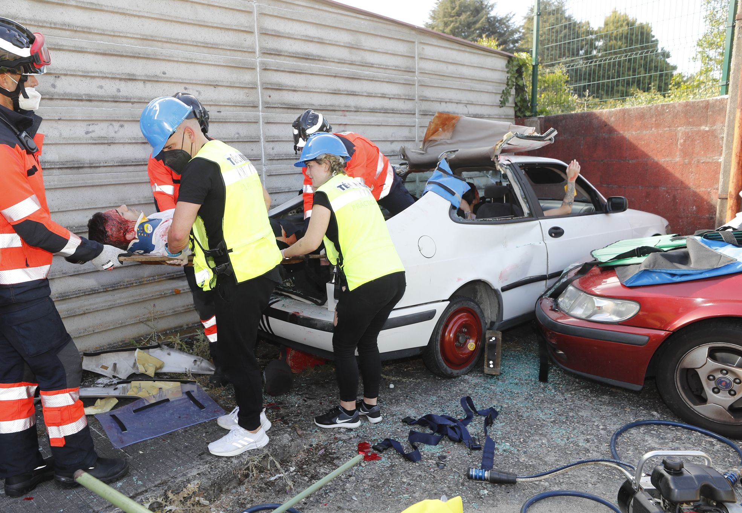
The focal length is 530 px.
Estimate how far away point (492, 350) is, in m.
4.223
